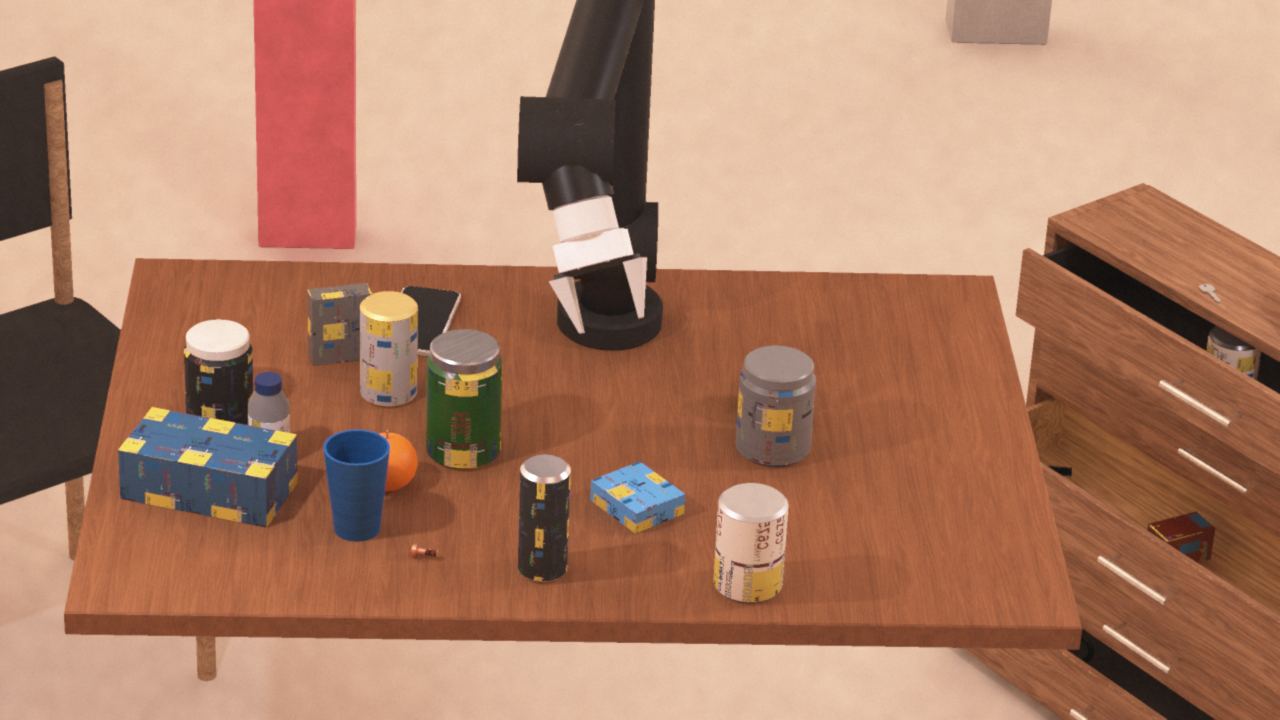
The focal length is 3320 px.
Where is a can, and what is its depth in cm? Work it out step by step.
Position in the image: (544, 518)
Endpoints: (542, 582), (546, 455)
Size in the image = √((546 − 542)² + (582 − 455)²) = 127 px
Physical size ≈ 14.1 cm
Depth = focal length × physical size ÷ size in the image = 3320 × 14.1 ÷ 127 = 368.6 cm
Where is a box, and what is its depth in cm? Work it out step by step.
Position in the image: (335, 323)
Endpoints: (308, 324), (359, 324)
Size in the image = 359 − 308 = 51 px
Physical size ≈ 6.0 cm
Depth = focal length × physical size ÷ size in the image = 3320 × 6.0 ÷ 51 = 390.6 cm
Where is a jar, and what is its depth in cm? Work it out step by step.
Position in the image: (218, 371)
Endpoints: (218, 320), (218, 419)
Size in the image = 419 − 320 = 99 px
Physical size ≈ 11.2 cm
Depth = focal length × physical size ÷ size in the image = 3320 × 11.2 ÷ 99 = 375.6 cm
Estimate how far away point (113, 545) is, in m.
3.574
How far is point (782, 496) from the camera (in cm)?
351.0
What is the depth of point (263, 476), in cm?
358.3
